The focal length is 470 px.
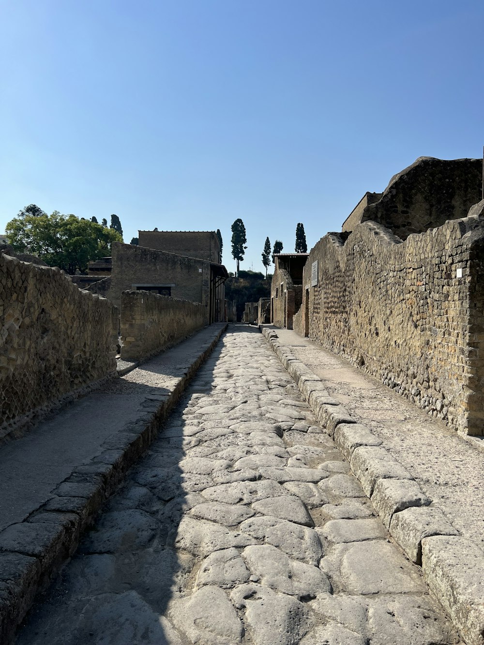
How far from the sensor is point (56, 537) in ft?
7.01

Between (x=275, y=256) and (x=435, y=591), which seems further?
(x=275, y=256)

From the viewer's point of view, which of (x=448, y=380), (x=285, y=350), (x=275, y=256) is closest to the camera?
(x=448, y=380)

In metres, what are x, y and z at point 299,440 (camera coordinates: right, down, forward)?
(0.54, 1.10, 4.36)

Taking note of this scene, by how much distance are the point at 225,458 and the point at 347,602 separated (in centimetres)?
185

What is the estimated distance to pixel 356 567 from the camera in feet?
7.36

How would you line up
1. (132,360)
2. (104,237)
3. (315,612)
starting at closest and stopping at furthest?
(315,612)
(132,360)
(104,237)

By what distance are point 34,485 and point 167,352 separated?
7891mm

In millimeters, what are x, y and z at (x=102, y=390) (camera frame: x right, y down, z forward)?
(-1752, 850, 5852)

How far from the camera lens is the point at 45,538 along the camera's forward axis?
6.81 ft

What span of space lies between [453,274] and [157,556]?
135 inches

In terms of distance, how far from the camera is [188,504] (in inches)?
114

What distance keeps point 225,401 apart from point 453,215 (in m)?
7.16

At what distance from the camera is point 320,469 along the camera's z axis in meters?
3.60

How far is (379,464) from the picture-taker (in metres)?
3.12

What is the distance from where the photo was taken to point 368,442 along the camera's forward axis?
142 inches

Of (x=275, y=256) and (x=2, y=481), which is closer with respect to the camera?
(x=2, y=481)

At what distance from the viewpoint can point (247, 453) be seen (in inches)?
152

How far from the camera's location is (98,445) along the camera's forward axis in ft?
11.5

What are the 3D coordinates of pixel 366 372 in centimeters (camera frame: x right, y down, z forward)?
(199, 80, 745)

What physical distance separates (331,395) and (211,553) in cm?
356

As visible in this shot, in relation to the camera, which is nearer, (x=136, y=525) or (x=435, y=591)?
(x=435, y=591)

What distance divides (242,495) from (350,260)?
22.1ft
